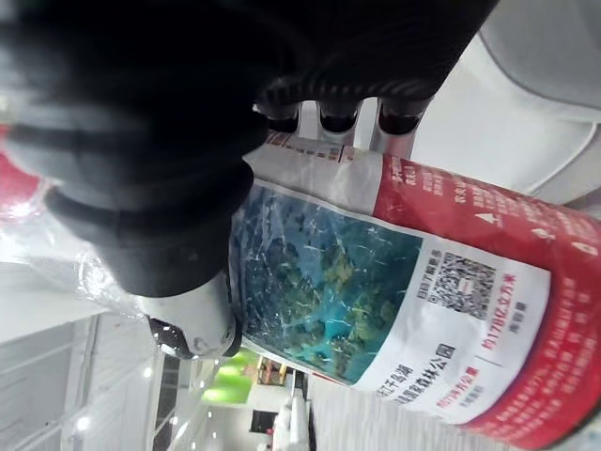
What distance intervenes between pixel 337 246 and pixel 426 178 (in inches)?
1.21

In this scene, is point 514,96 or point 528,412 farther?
point 514,96

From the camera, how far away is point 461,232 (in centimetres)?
6.7

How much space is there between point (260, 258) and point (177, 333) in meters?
0.026

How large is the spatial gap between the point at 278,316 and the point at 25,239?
8.9 centimetres

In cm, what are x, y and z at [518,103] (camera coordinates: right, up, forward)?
(33.9, 19.9, 42.9)

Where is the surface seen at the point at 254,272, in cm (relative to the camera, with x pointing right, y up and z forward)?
(-1.0, -1.0, 7.4)

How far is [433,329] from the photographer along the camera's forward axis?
0.206ft

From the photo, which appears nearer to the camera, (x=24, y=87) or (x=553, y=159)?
(x=24, y=87)

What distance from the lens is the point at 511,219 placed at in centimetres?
7.0

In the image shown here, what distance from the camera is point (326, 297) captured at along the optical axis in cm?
6.8

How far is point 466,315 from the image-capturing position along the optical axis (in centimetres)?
6.2

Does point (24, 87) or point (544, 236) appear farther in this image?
point (544, 236)

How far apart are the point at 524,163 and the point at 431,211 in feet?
1.961

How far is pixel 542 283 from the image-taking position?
63 millimetres

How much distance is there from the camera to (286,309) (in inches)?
2.82

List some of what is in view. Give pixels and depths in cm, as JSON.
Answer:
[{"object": "bottle", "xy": [393, 282], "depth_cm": 6.5}]

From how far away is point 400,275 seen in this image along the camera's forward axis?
2.54 inches
